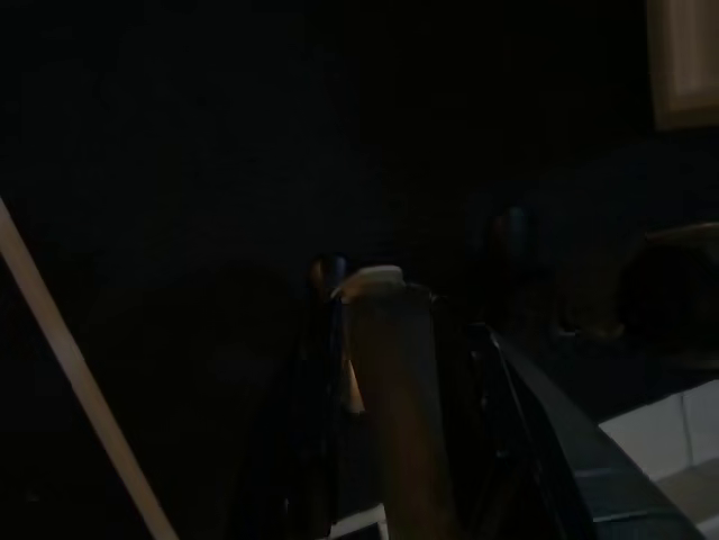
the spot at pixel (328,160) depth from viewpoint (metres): 0.59
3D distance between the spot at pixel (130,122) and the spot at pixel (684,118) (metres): 0.70
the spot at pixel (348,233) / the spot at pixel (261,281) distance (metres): 0.13
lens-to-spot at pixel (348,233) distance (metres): 0.61
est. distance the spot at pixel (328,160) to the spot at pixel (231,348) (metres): 0.28
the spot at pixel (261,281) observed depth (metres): 0.60
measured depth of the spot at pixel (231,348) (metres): 0.61
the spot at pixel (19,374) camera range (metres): 0.57
